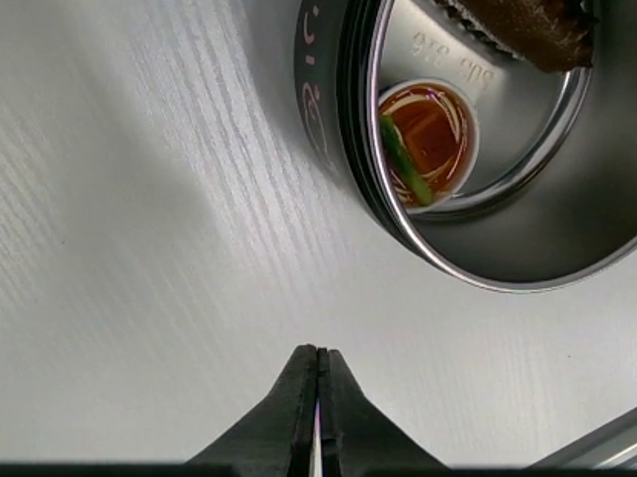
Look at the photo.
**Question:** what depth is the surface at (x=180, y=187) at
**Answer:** Approximately 0.192 meters.

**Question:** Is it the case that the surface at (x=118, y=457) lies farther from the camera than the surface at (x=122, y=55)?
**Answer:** Yes.

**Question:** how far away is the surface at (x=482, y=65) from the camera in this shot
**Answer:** Approximately 0.213 meters.

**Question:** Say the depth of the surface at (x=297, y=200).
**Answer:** Approximately 0.207 meters.

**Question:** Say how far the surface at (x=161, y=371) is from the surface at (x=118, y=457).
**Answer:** Approximately 0.039 meters.

